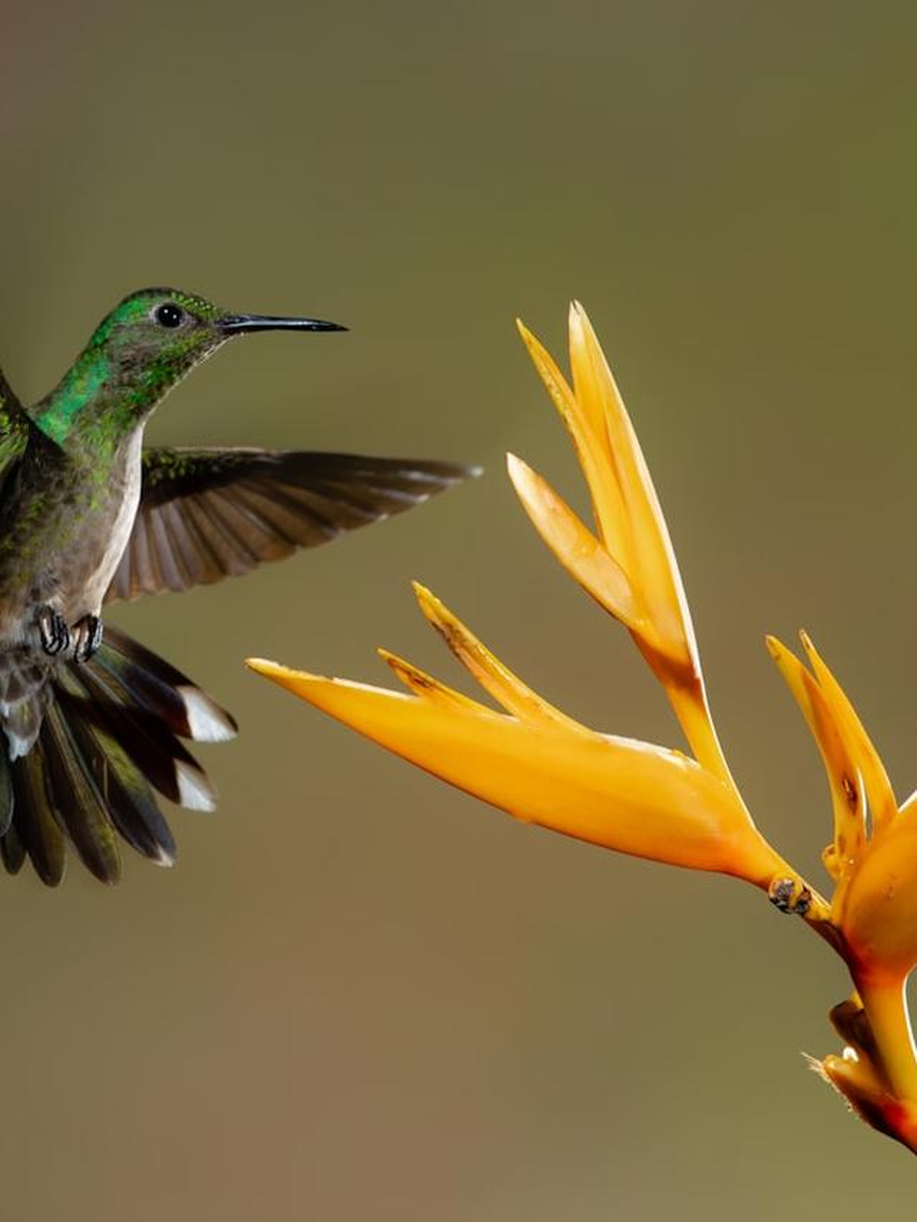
Q: Which one is deeper in the image, point column 37, row 782 or the flower petal at column 553, row 775?
A: point column 37, row 782
Q: Quick one: depth of point column 278, row 499, in m?
A: 0.475 metres
Q: What depth does the camera see point column 45, row 847 at, in m?
A: 0.448 metres
